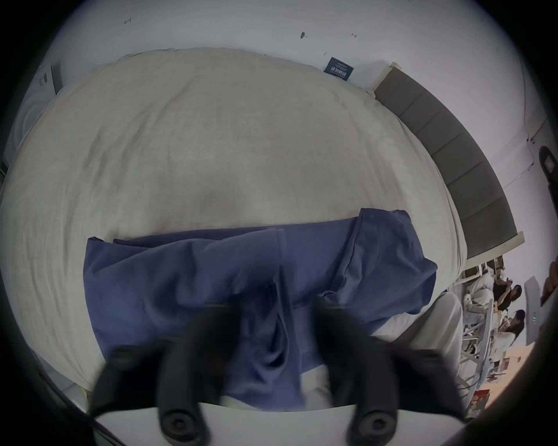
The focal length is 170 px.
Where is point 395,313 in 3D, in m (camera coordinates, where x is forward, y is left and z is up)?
(0.162, -0.153, -0.119)

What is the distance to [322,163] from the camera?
0.26m

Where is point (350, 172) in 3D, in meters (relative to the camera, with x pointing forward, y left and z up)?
(0.274, -0.128, 0.093)

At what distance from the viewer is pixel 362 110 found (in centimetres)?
47.0

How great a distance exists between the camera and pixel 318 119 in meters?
0.31

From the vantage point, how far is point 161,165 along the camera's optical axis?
0.530 ft

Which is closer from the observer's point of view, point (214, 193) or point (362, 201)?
point (214, 193)

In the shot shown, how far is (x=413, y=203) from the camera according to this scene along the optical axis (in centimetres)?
34.1

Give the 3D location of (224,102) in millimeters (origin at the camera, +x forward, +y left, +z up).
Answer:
(239, 100, 223)

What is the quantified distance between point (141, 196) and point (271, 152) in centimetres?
18.0

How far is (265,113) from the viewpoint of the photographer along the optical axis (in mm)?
260

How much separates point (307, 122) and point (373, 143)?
21.4cm

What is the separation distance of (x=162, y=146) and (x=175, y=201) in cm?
9.2

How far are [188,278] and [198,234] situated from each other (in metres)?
0.06

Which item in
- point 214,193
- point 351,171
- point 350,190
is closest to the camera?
point 214,193

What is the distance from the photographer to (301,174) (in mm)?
230

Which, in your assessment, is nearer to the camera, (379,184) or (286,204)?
(286,204)

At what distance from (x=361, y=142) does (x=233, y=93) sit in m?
0.31

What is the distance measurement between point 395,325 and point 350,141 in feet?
1.23

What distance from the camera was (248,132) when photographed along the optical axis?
227 millimetres

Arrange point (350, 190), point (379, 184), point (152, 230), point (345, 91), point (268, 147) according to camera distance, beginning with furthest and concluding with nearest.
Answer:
point (345, 91) → point (379, 184) → point (350, 190) → point (268, 147) → point (152, 230)

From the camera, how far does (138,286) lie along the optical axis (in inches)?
3.40

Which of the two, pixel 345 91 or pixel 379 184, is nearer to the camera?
pixel 379 184
